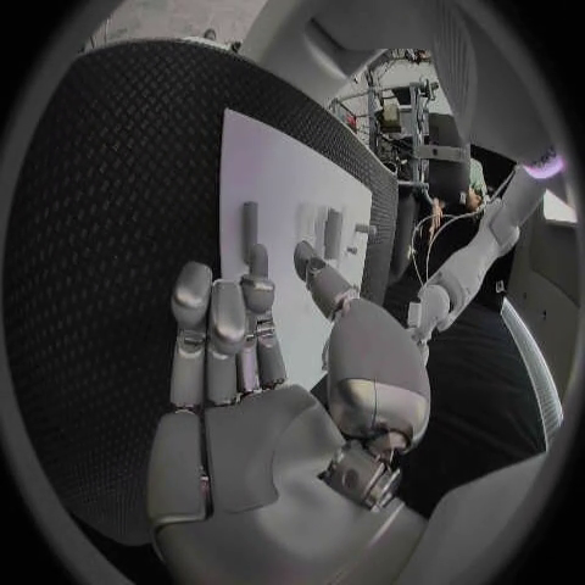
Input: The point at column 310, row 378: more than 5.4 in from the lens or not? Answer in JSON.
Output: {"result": true}
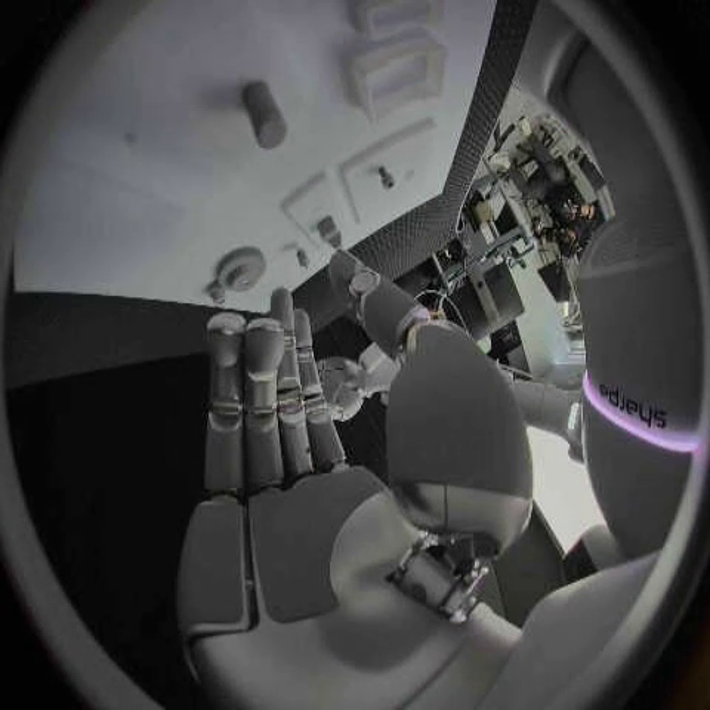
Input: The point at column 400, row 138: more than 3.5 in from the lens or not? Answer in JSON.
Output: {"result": true}
